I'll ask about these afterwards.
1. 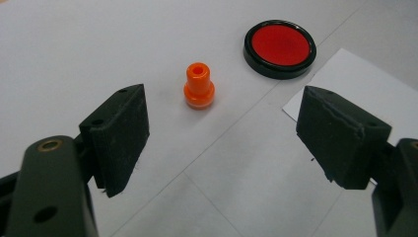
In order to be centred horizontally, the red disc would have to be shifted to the left.
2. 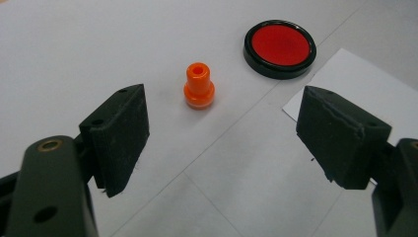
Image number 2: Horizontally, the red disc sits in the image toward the right.
